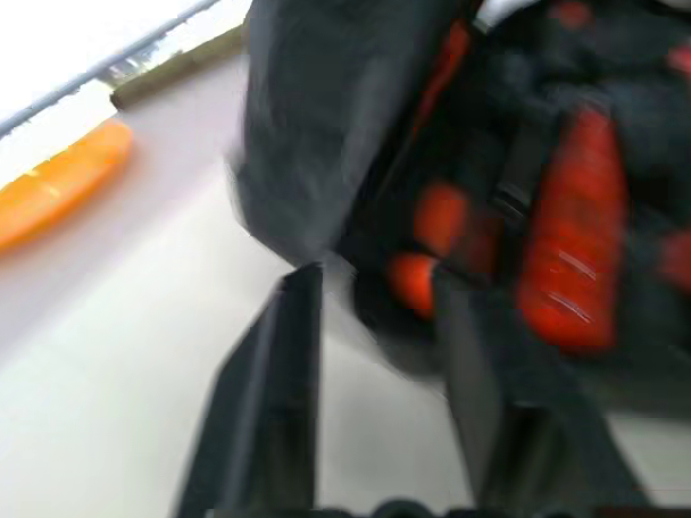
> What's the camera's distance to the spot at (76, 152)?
17.2 inches
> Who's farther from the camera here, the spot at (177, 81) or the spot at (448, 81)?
The spot at (177, 81)
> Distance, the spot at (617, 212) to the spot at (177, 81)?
20.4 inches
